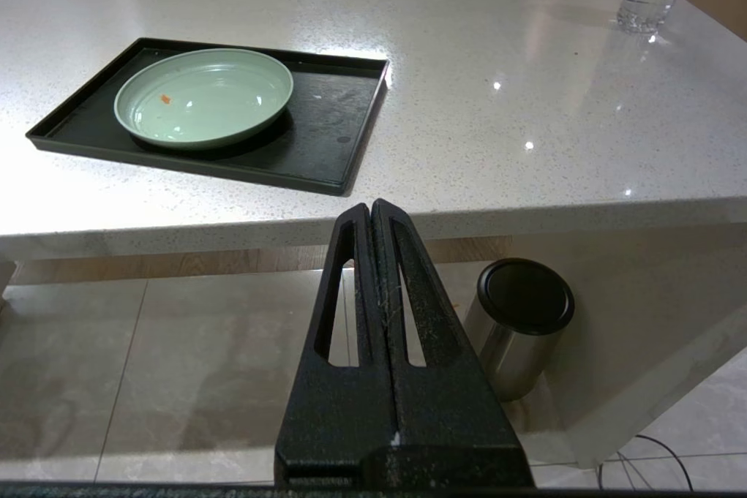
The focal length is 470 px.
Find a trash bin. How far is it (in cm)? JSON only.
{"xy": [522, 303], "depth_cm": 103.0}
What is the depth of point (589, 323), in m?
1.01
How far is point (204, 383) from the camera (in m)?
1.26
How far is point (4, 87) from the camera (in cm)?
59.7
